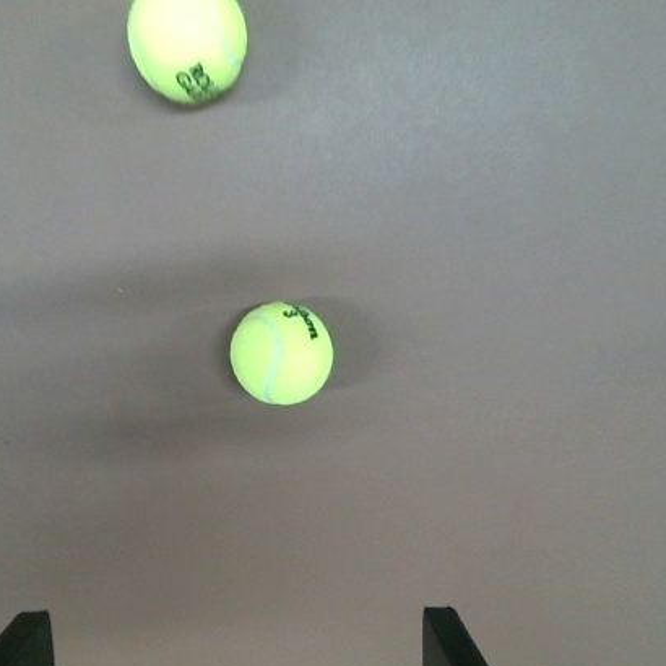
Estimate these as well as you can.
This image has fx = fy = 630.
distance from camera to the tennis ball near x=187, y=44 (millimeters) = 334
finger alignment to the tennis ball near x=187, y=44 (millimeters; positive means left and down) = [37, -224]
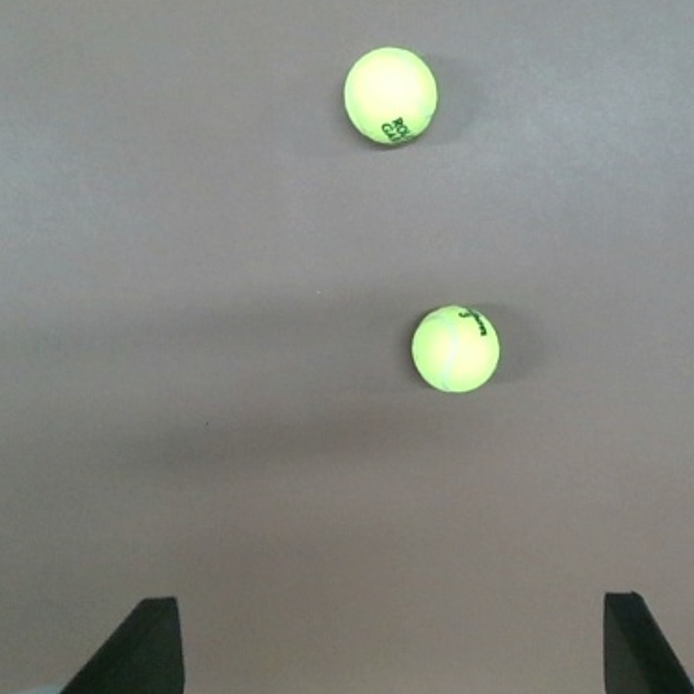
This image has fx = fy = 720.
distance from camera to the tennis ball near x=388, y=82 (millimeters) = 492
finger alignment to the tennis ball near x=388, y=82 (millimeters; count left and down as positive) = [21, -201]
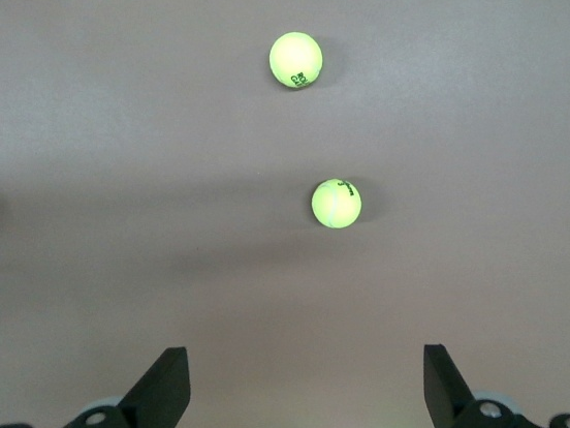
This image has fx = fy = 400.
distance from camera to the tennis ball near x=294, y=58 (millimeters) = 482
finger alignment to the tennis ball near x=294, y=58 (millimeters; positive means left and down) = [32, -201]
